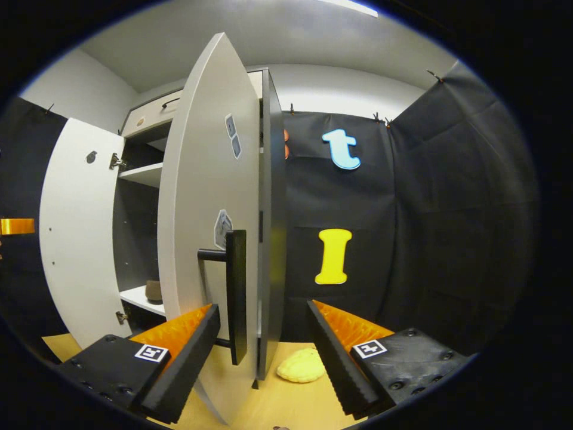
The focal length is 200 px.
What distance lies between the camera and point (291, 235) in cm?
90.4

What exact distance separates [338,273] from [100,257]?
0.984 metres

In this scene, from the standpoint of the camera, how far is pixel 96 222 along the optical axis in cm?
34.5

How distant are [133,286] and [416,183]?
4.430 ft

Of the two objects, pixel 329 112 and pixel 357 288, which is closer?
pixel 357 288

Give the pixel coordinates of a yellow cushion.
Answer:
(300,366)

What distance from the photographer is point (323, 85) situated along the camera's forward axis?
46.65 inches

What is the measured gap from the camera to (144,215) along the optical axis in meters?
0.581

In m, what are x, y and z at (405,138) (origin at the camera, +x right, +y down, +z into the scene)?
(0.718, -0.499, 0.865)

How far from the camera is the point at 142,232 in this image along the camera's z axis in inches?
22.10

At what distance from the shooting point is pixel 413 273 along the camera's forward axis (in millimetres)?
747

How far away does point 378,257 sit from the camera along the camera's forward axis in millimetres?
881

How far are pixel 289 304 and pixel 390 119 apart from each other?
1508 millimetres

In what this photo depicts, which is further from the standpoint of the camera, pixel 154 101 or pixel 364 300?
pixel 364 300

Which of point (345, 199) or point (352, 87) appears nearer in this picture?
point (345, 199)

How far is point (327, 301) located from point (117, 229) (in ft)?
3.201

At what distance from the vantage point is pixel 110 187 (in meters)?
0.401

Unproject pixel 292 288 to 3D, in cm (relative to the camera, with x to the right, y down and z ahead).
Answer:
(4.0, 40.3, 86.7)
